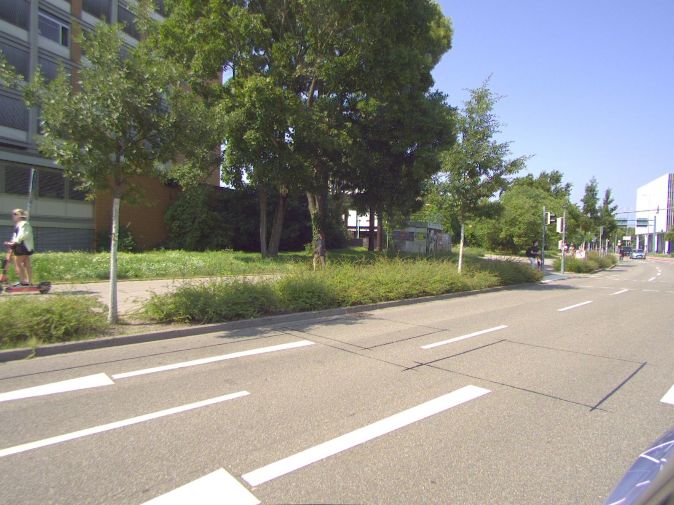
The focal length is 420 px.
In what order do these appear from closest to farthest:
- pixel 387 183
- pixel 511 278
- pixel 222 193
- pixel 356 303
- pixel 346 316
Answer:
pixel 346 316 < pixel 356 303 < pixel 511 278 < pixel 387 183 < pixel 222 193

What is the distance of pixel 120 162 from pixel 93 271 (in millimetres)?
6646

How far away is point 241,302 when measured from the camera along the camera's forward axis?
8.14 m

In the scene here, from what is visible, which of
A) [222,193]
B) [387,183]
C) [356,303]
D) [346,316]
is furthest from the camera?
[222,193]

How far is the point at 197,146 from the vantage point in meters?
7.27

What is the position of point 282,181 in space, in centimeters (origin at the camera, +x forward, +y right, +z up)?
(1644, -215, 270)

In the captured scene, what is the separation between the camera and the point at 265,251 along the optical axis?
20218 mm

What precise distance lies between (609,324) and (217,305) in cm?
757

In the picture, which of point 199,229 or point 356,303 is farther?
point 199,229

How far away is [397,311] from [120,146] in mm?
6542

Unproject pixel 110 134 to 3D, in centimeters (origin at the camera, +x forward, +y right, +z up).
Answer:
(606, -338, 169)

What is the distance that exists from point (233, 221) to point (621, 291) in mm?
22841

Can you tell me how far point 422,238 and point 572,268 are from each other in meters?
9.44

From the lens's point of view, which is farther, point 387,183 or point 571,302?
point 387,183

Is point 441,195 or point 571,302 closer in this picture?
point 571,302

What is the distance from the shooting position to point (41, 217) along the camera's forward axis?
65.4ft

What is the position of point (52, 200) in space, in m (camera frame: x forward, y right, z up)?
(20.38, -14.28, 2.51)

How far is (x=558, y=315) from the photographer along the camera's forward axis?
31.0ft

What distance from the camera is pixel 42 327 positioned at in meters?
5.92

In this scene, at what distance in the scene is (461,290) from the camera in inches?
526

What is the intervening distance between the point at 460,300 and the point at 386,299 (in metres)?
2.44

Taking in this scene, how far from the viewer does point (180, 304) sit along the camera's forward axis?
743 centimetres

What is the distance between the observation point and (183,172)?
671 inches
